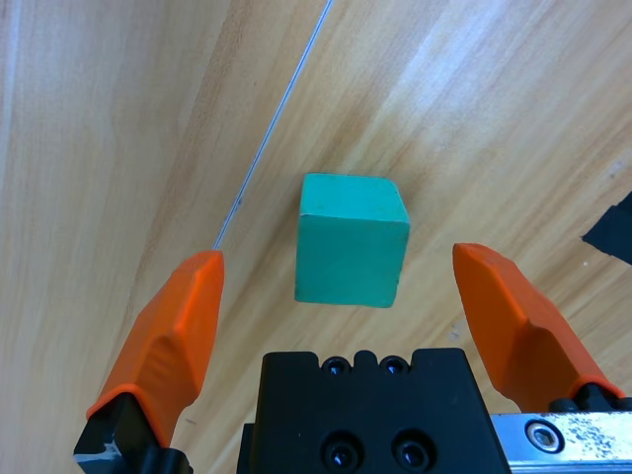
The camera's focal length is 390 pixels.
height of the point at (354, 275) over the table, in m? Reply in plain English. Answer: Its height is 0.041 m.
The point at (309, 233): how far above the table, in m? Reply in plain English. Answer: Its height is 0.041 m.
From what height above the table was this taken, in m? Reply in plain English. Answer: The camera is at 0.163 m.
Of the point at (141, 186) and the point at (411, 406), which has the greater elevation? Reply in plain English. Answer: The point at (411, 406) is higher.
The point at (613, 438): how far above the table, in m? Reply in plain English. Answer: Its height is 0.122 m.
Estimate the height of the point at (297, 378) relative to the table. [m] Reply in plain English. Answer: It's 0.113 m up.
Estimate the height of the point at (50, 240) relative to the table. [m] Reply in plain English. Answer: It's 0.000 m up.
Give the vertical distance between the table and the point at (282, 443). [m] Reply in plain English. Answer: It's 0.126 m up.
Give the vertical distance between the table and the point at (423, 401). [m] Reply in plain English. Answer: It's 0.118 m up.
